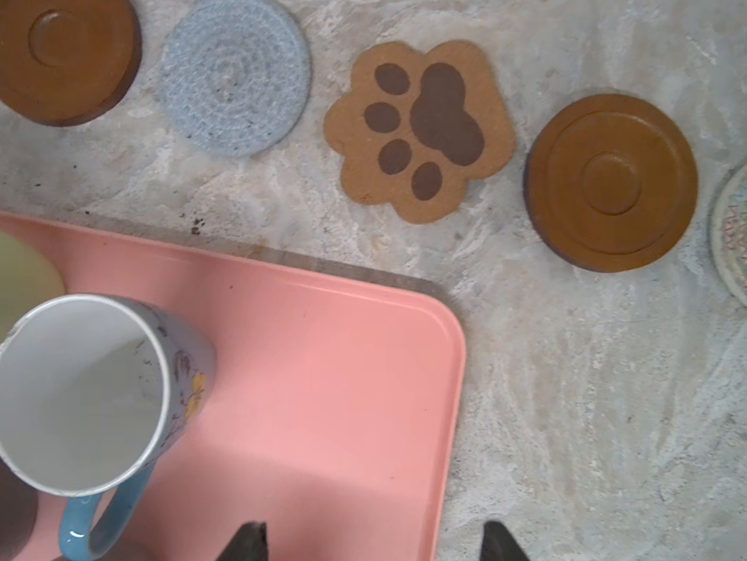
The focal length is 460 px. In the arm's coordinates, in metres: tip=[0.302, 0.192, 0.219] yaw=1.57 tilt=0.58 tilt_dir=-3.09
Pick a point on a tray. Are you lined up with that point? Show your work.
Tray: pixel (333, 343)
Where the gripper would land: (369, 409)
Gap right in the image ≈ -0.024 m
Gap up in the image ≈ 0.040 m
Image right, in the arm's axes = (cos(yaw), sin(yaw)) = (cos(1.57), sin(1.57)) = (0.001, 1.000)
Image up, in the arm's axes = (-sin(yaw), cos(yaw)) = (-1.000, 0.001)
Move = gap right × image right + gap up × image up = -0.024 × (0.001, 1.000) + 0.040 × (-1.000, 0.001) = (-0.040, -0.024) m
Goal = tip + move = (0.302, 0.192) + (-0.040, -0.024) = (0.262, 0.168) m
Length of the move = √((-0.040)² + (-0.024)²) = 0.047 m
Lined up (within 0.02 m)? 0.047 ≥ 0.02, so no
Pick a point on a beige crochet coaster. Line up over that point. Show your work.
Beige crochet coaster: pixel (743, 243)
Where the gripper would land: (369, 409)
Gap right in the image ≈ 0.248 m
Gap up in the image ≈ 0.100 m
Image right, in the arm's axes = (cos(yaw), sin(yaw)) = (cos(1.57), sin(1.57)) = (0.001, 1.000)
Image up, in the arm's axes = (-sin(yaw), cos(yaw)) = (-1.000, 0.001)
Move = gap right × image right + gap up × image up = 0.248 × (0.001, 1.000) + 0.100 × (-1.000, 0.001) = (-0.100, 0.248) m
Goal = tip + move = (0.302, 0.192) + (-0.100, 0.248) = (0.202, 0.440) m
Length of the move = √((-0.100)² + 0.248²) = 0.267 m
Lined up before moving (within 0.02 m)? 0.267 ≥ 0.02, so no
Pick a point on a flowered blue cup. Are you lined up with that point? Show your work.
Flowered blue cup: pixel (77, 393)
Where the gripper would land: (369, 409)
Gap right in the image ≈ -0.158 m
Gap up in the image ≈ 0.017 m
Image right, in the arm's axes = (cos(yaw), sin(yaw)) = (cos(1.57), sin(1.57)) = (0.001, 1.000)
Image up, in the arm's axes = (-sin(yaw), cos(yaw)) = (-1.000, 0.001)
Move = gap right × image right + gap up × image up = -0.158 × (0.001, 1.000) + 0.017 × (-1.000, 0.001) = (-0.017, -0.158) m
Goal = tip + move = (0.302, 0.192) + (-0.017, -0.158) = (0.285, 0.034) m
Length of the move = √((-0.017)² + (-0.158)²) = 0.159 m
Lined up (within 0.02 m)? 0.159 ≥ 0.02, so no
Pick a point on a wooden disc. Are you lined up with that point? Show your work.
Wooden disc: pixel (57, 39)
Where the gripper would land: (369, 409)
Gap right in the image ≈ -0.214 m
Gap up in the image ≈ 0.239 m
Image right, in the arm's axes = (cos(yaw), sin(yaw)) = (cos(1.57), sin(1.57)) = (0.001, 1.000)
Image up, in the arm's axes = (-sin(yaw), cos(yaw)) = (-1.000, 0.001)
Move = gap right × image right + gap up × image up = -0.214 × (0.001, 1.000) + 0.239 × (-1.000, 0.001) = (-0.239, -0.214) m
Goal = tip + move = (0.302, 0.192) + (-0.239, -0.214) = (0.063, -0.022) m
Length of the move = √((-0.239)² + (-0.214)²) = 0.321 m
Lined up (within 0.02 m)? 0.321 ≥ 0.02, so no
